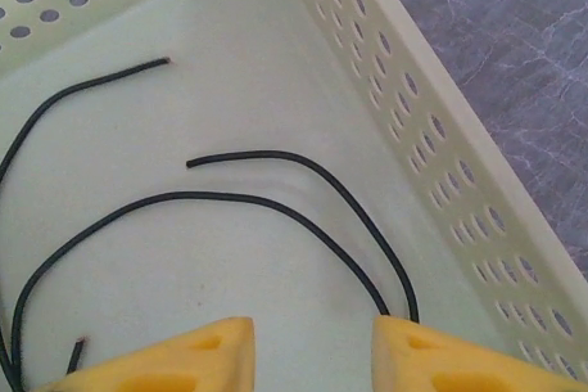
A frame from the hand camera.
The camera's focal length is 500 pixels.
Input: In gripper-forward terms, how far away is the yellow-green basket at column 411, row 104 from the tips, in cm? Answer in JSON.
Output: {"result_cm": 7.7}
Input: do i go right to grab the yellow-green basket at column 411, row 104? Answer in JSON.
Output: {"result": true}
